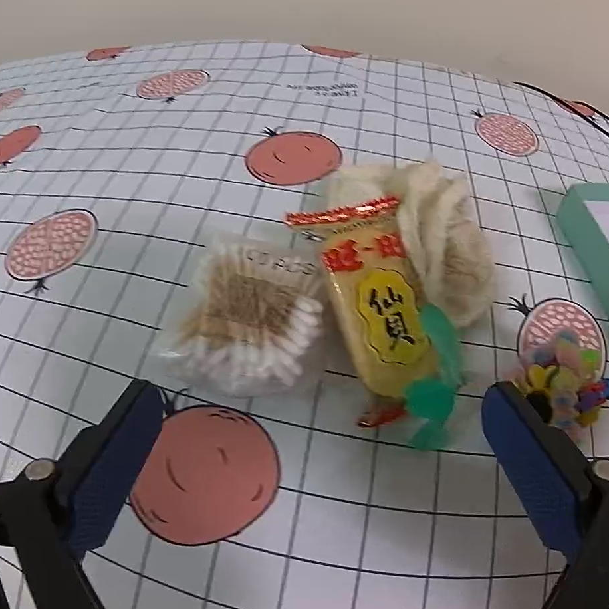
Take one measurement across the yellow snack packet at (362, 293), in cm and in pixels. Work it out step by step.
True size ≈ 8.8 cm
Opposite edges: (341, 207), (389, 397)
Apparent size = √((389 − 341)² + (397 − 207)²) = 196 px
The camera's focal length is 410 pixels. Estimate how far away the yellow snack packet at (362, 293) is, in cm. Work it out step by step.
Distance = focal length × true size ÷ apparent size = 410 × 8.8 ÷ 196 = 18.4 cm
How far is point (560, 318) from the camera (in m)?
0.21
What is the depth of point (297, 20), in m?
0.43
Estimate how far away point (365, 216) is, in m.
0.18
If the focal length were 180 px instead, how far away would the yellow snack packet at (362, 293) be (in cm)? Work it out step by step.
Distance = focal length × true size ÷ apparent size = 180 × 8.8 ÷ 196 = 8.1 cm
